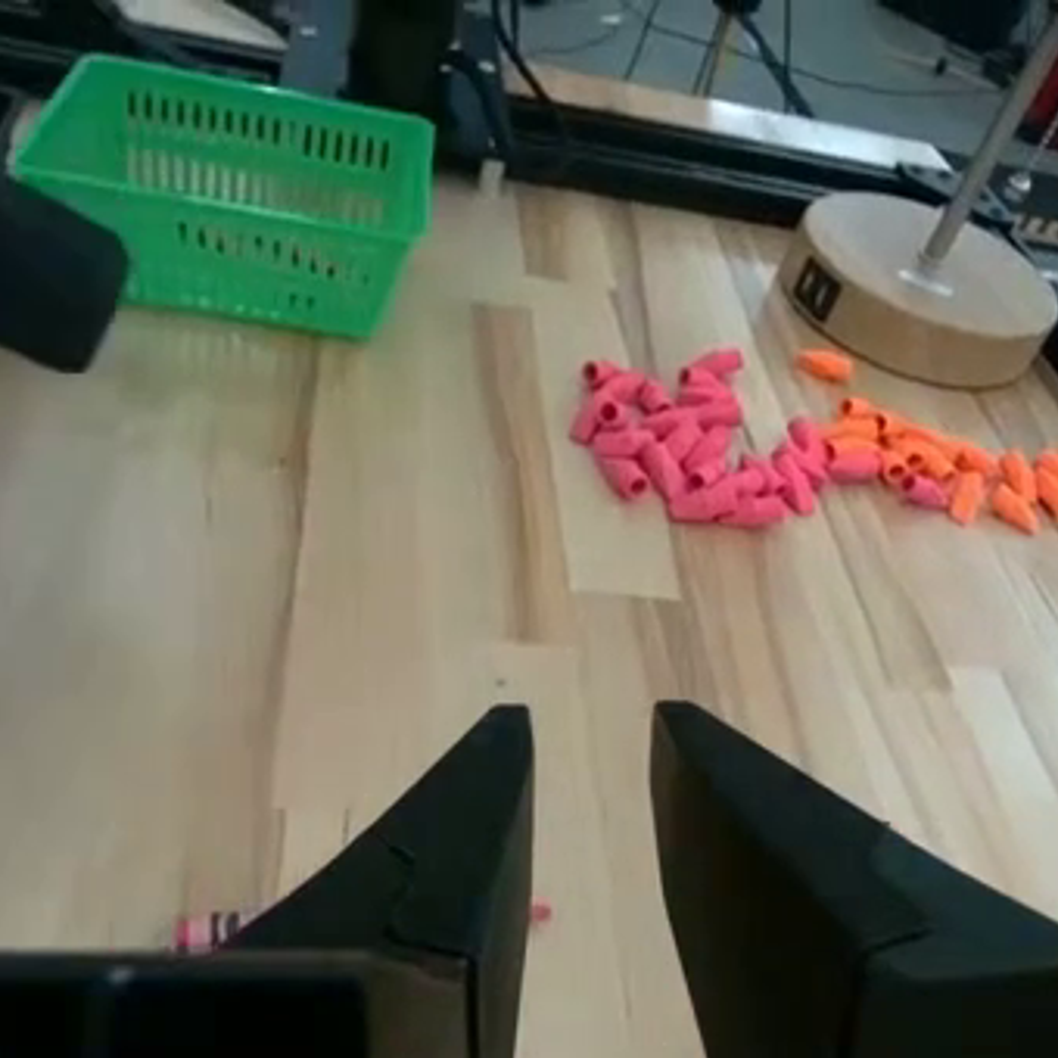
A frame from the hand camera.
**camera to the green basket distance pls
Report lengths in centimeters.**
45.8 centimeters

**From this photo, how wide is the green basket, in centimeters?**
14.9 centimeters

